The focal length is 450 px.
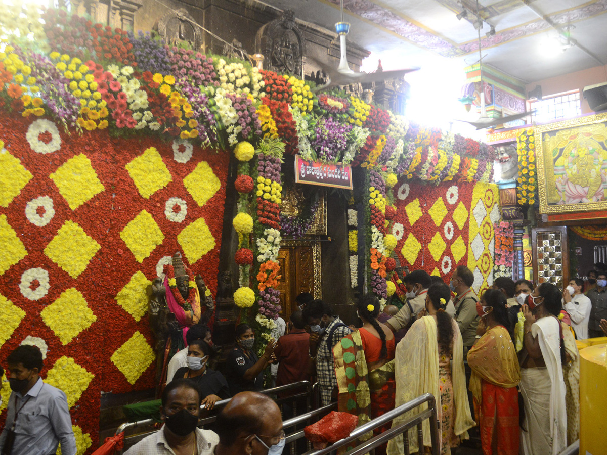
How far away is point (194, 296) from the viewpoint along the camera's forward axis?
552 centimetres

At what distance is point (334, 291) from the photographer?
26.9 ft

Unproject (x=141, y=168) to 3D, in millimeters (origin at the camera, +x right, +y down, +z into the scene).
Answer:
(-1982, -727, 5461)

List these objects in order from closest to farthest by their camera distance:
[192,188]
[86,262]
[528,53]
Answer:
[86,262] < [192,188] < [528,53]

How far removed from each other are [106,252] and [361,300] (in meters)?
3.03

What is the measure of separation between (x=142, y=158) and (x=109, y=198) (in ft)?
2.16

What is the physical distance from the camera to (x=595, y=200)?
10.0 metres

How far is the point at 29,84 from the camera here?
4375 mm

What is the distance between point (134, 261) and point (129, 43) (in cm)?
251

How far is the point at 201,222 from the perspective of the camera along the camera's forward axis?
6.07m

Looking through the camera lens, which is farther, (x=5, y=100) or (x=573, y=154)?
(x=573, y=154)

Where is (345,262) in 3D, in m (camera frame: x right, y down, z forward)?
(0.76, 0.63, 8.06)

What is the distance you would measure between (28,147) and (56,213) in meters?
0.73

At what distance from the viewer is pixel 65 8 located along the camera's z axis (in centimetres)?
475

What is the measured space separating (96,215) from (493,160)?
9.64 metres

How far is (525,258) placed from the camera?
38.3ft

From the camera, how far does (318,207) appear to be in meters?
8.15

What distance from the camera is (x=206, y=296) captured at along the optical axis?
19.0 feet

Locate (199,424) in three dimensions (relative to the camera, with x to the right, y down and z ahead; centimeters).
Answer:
(-67, 126, 286)

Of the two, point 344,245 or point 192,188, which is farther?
point 344,245

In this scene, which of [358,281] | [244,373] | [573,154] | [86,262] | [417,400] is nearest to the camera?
[417,400]

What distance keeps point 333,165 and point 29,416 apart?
531 cm

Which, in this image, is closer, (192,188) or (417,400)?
(417,400)
